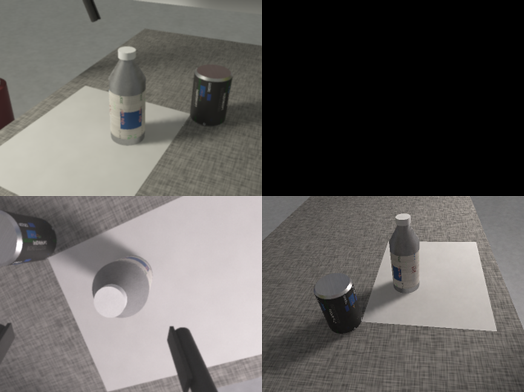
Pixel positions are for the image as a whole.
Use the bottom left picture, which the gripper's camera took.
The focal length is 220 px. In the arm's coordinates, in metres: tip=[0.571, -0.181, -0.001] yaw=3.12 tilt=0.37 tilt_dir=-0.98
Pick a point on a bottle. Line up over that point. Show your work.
Bottle: at (128, 282)
Going straight down, the gripper lands at: (114, 301)
Gap right in the image ~ 0.008 m
Gap up in the image ~ 0.013 m
Image right, in the arm's axes = (cos(yaw), sin(yaw)) = (cos(3.12), sin(3.12)) = (-1.000, 0.022)
Image up, in the arm's axes = (-sin(yaw), cos(yaw)) = (-0.022, -1.000)
Move = gap right * image right + gap up * image up = 0.008 * (-1.000, 0.022) + 0.013 * (-0.022, -1.000) = (-0.008, -0.013) m
New position = tip + move = (0.571, -0.181) + (-0.008, -0.013) = (0.563, -0.194) m
Length of the move = sqrt((-0.008)**2 + (-0.013)**2) = 0.015 m
Already lined up (within 0.02 m)? 0.015 < 0.02, so yes
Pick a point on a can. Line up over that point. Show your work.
Can: at (12, 238)
Going straight down, the gripper lands at: (114, 301)
Gap right in the image ~ -0.150 m
Gap up in the image ~ 0.055 m
Image right, in the arm's axes = (cos(yaw), sin(yaw)) = (cos(3.12), sin(3.12)) = (-1.000, 0.022)
Image up, in the arm's axes = (-sin(yaw), cos(yaw)) = (-0.022, -1.000)
Move = gap right * image right + gap up * image up = -0.150 * (-1.000, 0.022) + 0.055 * (-0.022, -1.000) = (0.149, -0.058) m
New position = tip + move = (0.571, -0.181) + (0.149, -0.058) = (0.720, -0.239) m
Length of the move = sqrt(0.149**2 + (-0.058)**2) = 0.160 m
Already lined up (within 0.02 m)? 0.160 >= 0.02, so no
